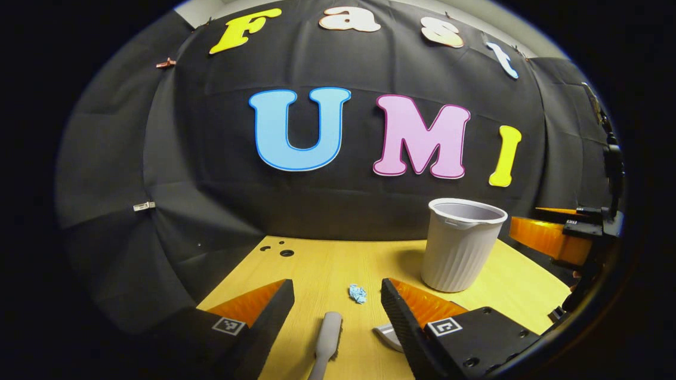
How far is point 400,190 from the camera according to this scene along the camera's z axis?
652mm

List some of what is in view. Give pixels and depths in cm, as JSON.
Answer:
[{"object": "dustpan", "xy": [388, 336], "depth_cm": 26.3}]

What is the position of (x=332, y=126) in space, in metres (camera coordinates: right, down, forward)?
(-0.017, -0.231, 0.576)

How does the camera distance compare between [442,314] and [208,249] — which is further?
[208,249]

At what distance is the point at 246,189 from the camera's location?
65.1cm

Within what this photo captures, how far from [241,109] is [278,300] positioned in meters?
0.672

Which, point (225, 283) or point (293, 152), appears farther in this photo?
point (293, 152)

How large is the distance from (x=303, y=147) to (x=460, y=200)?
0.529 m

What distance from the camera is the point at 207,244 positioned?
60.5cm

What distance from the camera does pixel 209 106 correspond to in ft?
1.774

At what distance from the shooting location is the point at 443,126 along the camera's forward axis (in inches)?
22.16

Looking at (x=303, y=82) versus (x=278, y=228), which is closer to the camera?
(x=303, y=82)

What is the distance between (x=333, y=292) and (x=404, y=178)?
47.4cm

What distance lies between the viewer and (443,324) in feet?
0.192

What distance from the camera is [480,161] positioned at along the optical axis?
0.586m

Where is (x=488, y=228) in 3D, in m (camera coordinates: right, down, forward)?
(0.321, 0.089, 0.304)

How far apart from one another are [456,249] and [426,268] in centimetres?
13.4

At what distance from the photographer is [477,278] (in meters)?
0.419
